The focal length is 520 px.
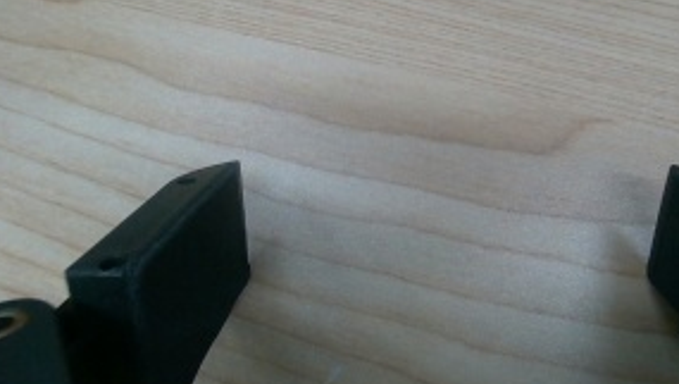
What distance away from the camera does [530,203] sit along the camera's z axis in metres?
0.103

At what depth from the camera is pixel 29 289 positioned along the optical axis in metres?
0.112

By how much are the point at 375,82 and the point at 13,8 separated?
4.16 inches

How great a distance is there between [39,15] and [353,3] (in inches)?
3.41

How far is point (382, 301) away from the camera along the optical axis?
3.92 inches

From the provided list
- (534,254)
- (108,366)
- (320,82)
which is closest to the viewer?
(108,366)

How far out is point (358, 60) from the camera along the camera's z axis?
0.127 m

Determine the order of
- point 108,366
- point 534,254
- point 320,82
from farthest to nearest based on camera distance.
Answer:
point 320,82, point 534,254, point 108,366

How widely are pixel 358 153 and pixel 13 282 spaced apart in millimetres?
75

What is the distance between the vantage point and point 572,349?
3.54 inches

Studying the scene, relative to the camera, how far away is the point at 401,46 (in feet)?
0.419

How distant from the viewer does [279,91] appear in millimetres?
126

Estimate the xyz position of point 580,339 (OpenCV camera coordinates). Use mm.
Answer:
(44, 27, 90)

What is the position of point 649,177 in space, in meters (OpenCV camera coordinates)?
(0.065, -0.003, 0.102)

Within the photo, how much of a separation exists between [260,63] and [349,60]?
0.022m

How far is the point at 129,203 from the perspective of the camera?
0.118m

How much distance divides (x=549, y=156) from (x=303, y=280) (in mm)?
58

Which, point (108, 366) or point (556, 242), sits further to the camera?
point (556, 242)

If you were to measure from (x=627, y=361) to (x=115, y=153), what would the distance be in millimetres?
115

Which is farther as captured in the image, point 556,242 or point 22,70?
point 22,70

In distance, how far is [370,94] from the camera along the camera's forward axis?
12.2 cm

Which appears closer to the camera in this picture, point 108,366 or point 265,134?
point 108,366

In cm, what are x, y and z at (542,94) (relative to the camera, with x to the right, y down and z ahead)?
(4.7, -2.3, 11.5)
